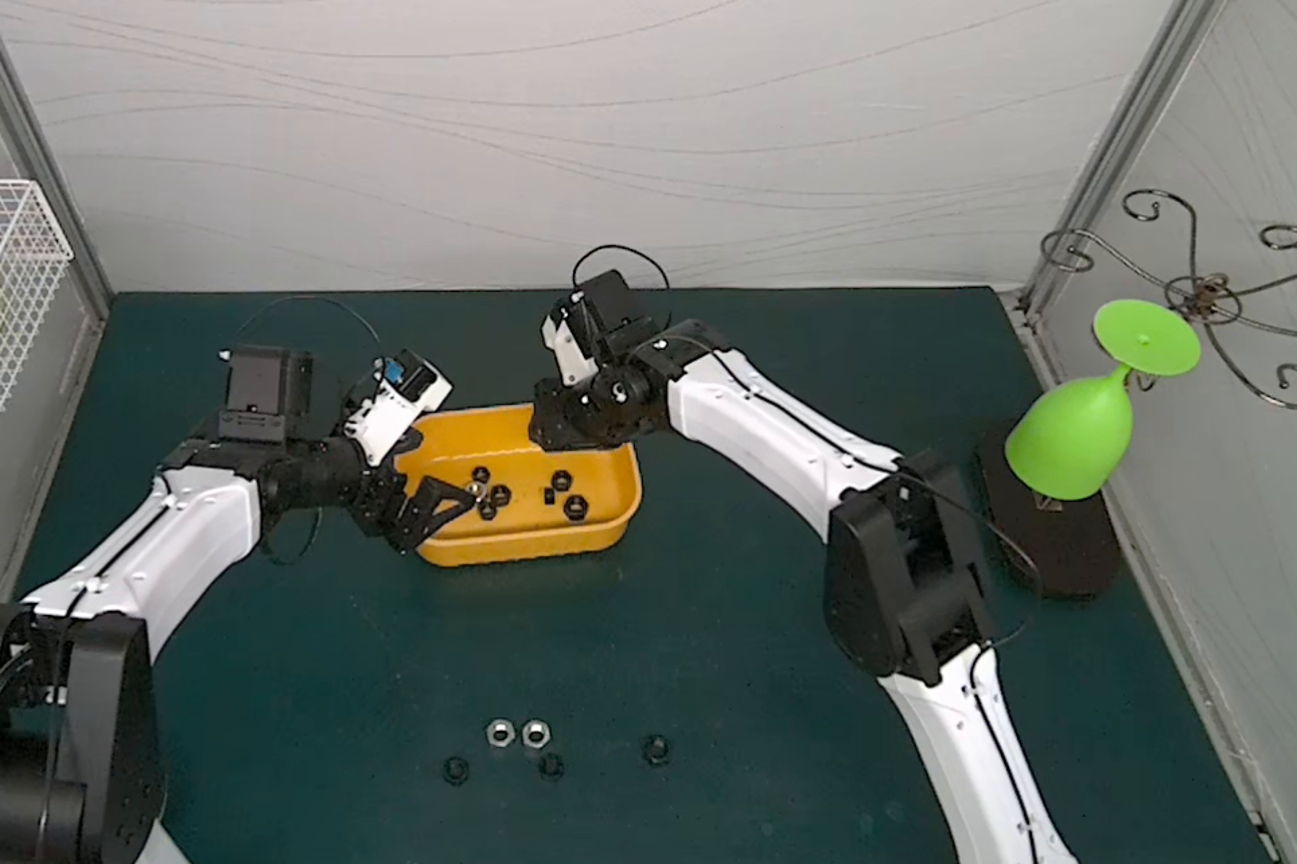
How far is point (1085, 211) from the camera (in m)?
1.137
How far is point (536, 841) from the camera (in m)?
0.856
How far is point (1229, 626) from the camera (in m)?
0.946
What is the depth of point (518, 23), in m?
0.960
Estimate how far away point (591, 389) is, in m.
0.872
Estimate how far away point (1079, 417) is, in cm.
79.4
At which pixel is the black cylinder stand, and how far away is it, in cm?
(1086, 545), 99.8 cm
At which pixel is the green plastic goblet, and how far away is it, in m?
(1071, 440), 0.803 m
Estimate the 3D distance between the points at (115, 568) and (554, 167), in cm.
75.1
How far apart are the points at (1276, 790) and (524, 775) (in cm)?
68.8
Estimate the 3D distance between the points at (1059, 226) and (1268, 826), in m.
0.658
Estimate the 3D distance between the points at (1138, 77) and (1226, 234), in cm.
27.3
